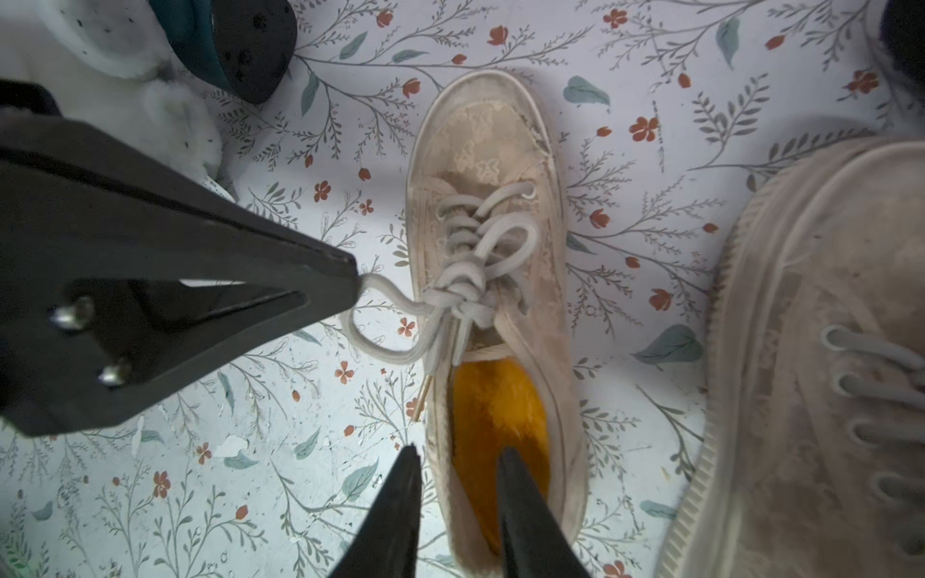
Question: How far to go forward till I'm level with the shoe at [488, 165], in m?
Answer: Roughly 0.131 meters

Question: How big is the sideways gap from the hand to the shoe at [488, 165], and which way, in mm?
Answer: Right: 15 millimeters

